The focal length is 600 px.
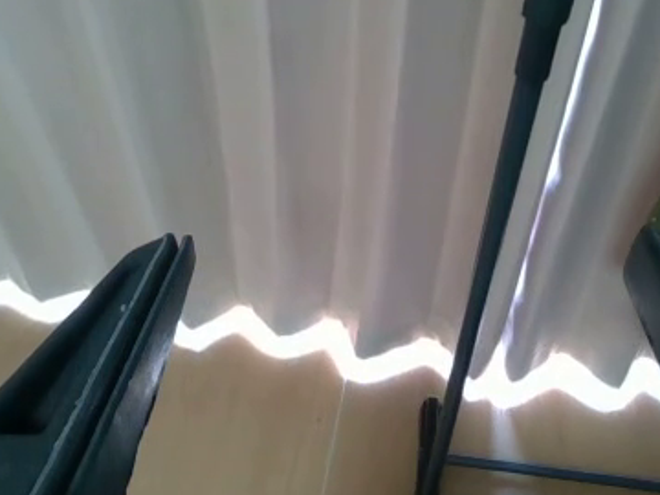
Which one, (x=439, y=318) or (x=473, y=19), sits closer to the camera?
(x=473, y=19)

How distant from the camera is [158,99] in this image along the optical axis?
823 millimetres

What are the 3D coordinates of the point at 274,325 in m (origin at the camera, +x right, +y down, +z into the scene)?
(-0.096, 0.140, 1.064)

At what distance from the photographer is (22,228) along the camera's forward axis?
1.08 m

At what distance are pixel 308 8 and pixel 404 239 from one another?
1.161 feet

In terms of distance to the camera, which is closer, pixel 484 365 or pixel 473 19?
pixel 473 19

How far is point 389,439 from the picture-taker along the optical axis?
0.99 m

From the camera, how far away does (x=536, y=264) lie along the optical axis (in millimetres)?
841

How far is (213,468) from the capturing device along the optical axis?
0.99 meters

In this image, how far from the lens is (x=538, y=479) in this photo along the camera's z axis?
92.5cm

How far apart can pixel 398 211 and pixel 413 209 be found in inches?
0.84

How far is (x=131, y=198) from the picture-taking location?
0.96m

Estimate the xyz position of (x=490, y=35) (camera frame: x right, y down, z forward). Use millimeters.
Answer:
(183, -239, 673)

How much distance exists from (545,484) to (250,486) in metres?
0.48

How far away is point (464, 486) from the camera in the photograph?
927mm

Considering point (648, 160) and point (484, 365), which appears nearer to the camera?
point (648, 160)

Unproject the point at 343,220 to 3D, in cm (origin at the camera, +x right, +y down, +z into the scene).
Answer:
(2.3, -3.9, 89.5)

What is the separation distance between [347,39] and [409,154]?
170mm

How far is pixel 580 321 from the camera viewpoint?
36.37 inches

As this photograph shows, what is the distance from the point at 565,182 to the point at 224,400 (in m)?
0.69

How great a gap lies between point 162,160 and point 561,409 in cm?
77.7
